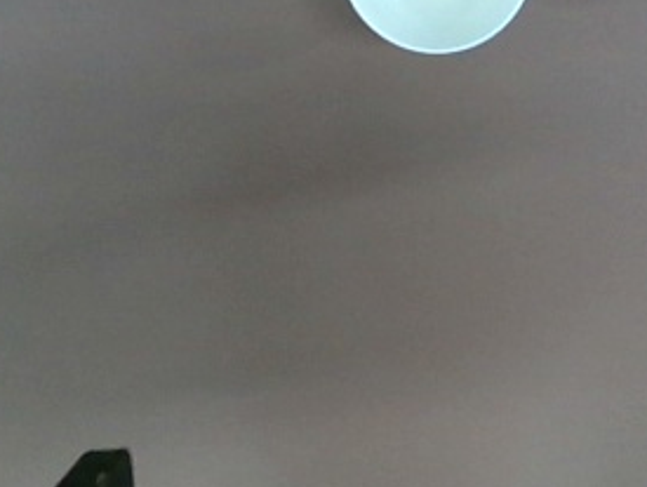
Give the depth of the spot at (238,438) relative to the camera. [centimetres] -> ~56.9 centimetres
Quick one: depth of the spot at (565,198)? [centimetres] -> ~46.7 centimetres
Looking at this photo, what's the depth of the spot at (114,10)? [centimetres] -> ~45.7 centimetres
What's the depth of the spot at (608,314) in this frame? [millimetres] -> ~495 millimetres
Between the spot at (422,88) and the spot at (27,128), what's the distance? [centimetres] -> ~20.6 centimetres
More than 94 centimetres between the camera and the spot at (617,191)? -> no
